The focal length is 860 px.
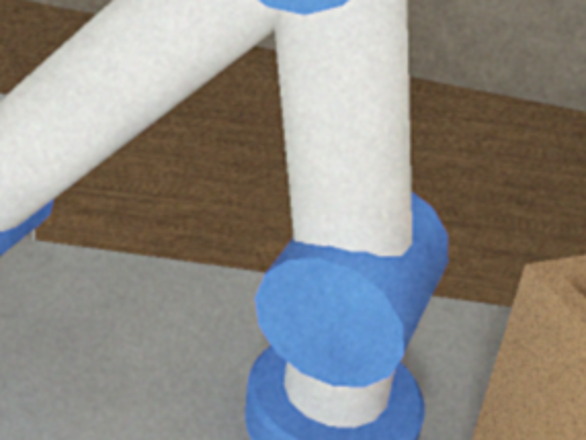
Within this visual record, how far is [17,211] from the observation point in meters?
0.513

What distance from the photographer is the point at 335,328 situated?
19.26 inches

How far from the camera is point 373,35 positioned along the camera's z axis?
1.379ft

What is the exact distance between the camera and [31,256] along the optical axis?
70.8cm

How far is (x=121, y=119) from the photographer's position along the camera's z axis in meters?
0.463

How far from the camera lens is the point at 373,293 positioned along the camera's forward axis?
466 mm

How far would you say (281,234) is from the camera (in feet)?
7.274

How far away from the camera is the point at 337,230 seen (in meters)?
0.473
